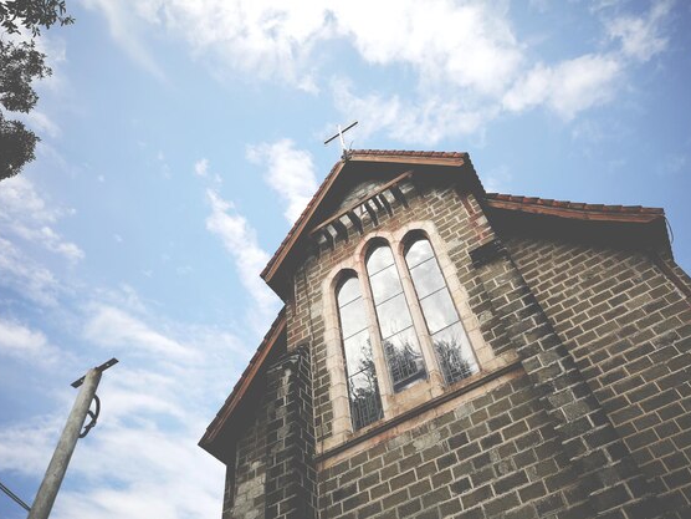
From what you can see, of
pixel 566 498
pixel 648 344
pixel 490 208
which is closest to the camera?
pixel 566 498

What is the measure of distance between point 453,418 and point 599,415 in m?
1.64

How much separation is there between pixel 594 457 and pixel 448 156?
5.56m

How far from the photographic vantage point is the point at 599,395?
4.68m

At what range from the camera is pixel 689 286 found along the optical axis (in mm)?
4974

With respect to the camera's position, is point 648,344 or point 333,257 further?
point 333,257

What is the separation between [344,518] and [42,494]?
358 cm

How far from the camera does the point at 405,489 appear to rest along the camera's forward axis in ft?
16.1

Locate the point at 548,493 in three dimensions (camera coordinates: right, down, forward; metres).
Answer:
(1.90, 2.19, 4.08)

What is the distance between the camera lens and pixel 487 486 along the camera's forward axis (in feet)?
14.5

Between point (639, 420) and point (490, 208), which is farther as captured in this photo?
point (490, 208)

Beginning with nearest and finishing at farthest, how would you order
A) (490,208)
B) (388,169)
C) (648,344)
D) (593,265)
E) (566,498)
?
1. (566,498)
2. (648,344)
3. (593,265)
4. (490,208)
5. (388,169)

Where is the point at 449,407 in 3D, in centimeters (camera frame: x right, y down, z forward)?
(125, 177, 525)

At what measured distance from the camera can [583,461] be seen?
378cm

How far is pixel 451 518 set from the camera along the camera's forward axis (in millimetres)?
4427

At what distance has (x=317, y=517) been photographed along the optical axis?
17.3 feet

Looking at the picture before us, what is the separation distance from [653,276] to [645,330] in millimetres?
810

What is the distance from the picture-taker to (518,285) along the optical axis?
17.6 feet

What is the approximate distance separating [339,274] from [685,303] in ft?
16.9

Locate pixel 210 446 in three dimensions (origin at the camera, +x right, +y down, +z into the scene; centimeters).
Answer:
(-230, 318, 757)

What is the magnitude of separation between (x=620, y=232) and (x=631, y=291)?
39.8 inches

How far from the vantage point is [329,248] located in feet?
28.7

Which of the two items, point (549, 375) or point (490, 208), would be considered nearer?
point (549, 375)
